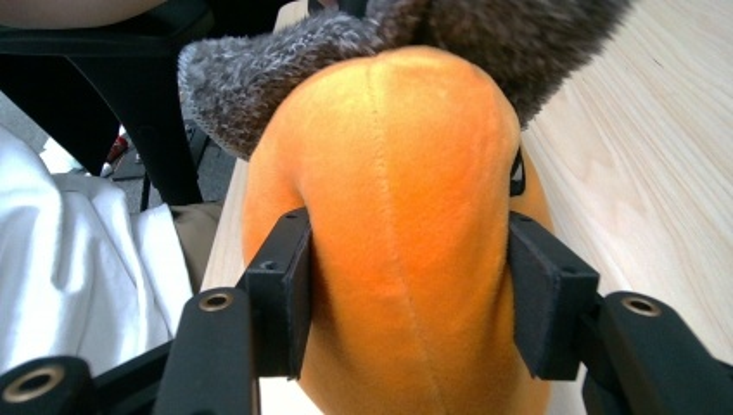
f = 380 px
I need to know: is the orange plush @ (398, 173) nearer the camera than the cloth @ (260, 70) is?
Yes.

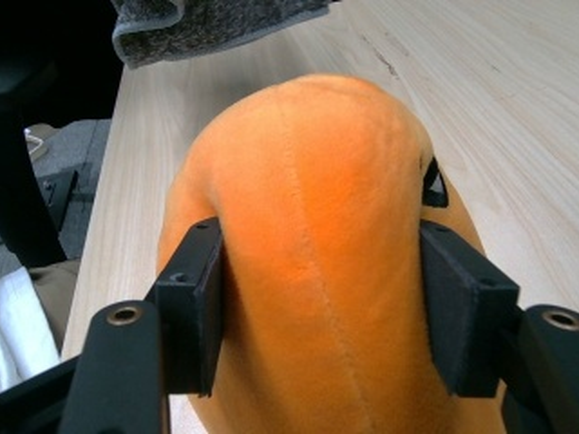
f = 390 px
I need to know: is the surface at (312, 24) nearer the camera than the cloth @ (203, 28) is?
No.

